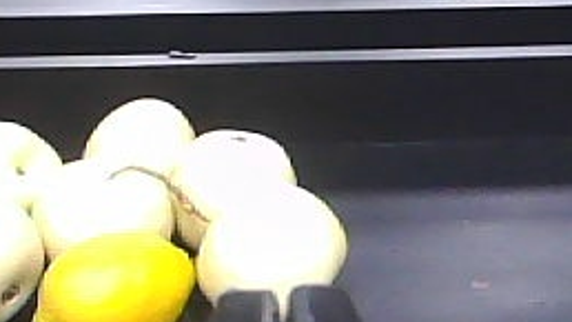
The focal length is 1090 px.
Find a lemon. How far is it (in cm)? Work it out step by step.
Pixel: (114, 292)
Endpoints: (39, 299), (190, 291)
Apparent size = √((190 − 39)² + (299 − 291)²) = 151 px
Physical size ≈ 8.1 cm
Distance = focal length × physical size ÷ apparent size = 1090 × 8.1 ÷ 151 = 58.5 cm
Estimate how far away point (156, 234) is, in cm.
64.5
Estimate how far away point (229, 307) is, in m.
0.117
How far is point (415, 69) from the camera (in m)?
0.836
